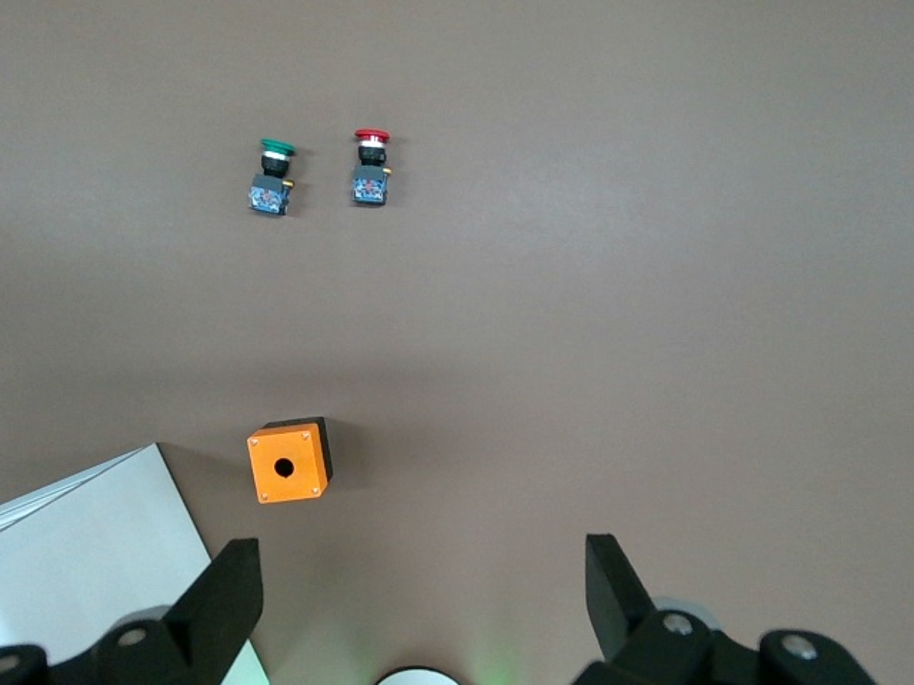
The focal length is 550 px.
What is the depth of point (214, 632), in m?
0.12
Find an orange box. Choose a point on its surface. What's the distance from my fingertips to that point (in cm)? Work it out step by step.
Where the fingertips would meet: pixel (423, 545), depth ≈ 16.4 cm
Orange box: pixel (290, 450), depth ≈ 61.2 cm
Ahead = object depth - fingertip depth = 61.2 - 16.4 = 44.8 cm
Right of the fingertips ≈ -17.7 cm
Down from the fingertips ≈ 5.7 cm
Total distance = √(ahead² + right² + down²) = √(44.8² + (-17.7)² + 5.7²) = 48.5 cm
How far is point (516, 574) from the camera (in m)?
0.70
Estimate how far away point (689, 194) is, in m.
0.63
